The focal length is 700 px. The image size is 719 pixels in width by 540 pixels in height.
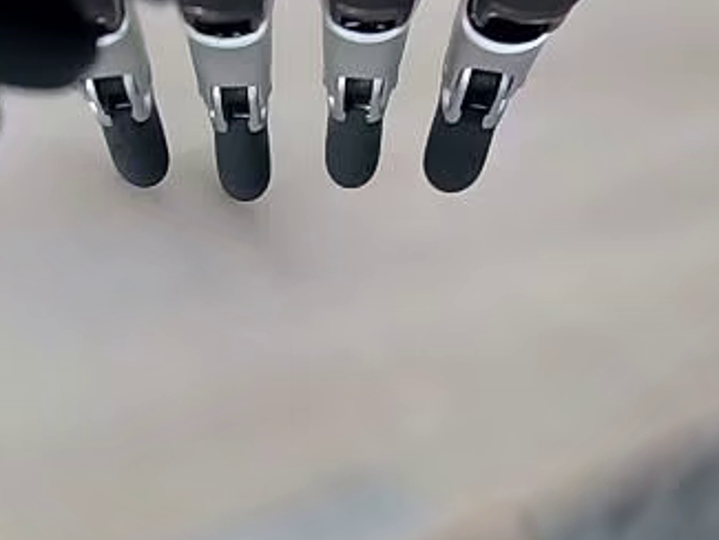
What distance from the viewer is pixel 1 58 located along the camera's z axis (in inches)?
2.50

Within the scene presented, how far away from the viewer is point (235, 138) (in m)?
0.168

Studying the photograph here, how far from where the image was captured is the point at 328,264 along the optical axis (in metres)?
0.481

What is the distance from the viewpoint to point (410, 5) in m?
0.123

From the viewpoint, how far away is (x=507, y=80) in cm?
14.6

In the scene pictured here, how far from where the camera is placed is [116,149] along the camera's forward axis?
164 millimetres

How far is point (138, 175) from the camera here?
0.584 ft
